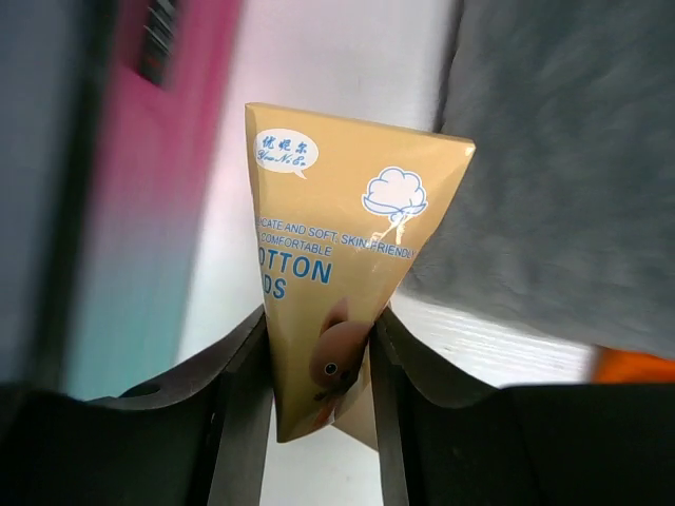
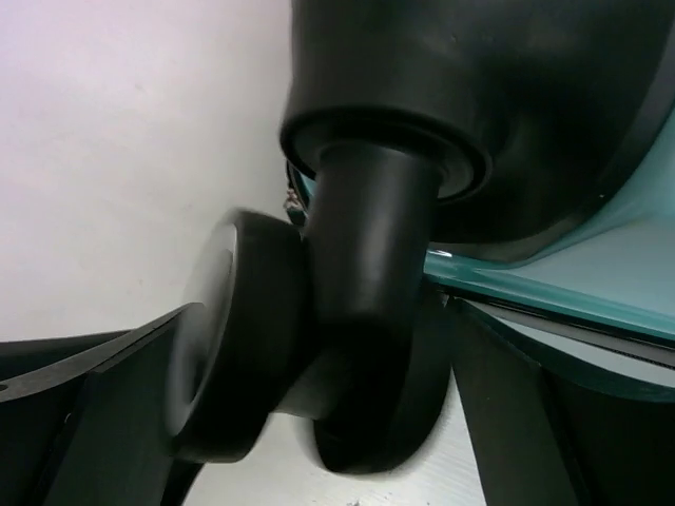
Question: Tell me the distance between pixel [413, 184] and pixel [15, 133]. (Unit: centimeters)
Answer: 38.5 centimeters.

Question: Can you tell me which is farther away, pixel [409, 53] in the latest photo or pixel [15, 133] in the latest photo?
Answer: Pixel [15, 133] in the latest photo.

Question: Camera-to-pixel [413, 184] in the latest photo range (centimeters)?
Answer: 11.2 centimeters.

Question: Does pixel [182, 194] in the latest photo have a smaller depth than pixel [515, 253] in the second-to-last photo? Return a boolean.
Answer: False

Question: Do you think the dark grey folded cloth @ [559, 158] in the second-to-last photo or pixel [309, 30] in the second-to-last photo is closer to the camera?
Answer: The dark grey folded cloth @ [559, 158] in the second-to-last photo.

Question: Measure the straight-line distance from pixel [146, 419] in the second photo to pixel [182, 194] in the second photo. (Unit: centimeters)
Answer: 25.0 centimeters.

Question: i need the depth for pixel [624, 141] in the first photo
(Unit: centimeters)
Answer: 18.2 centimeters.

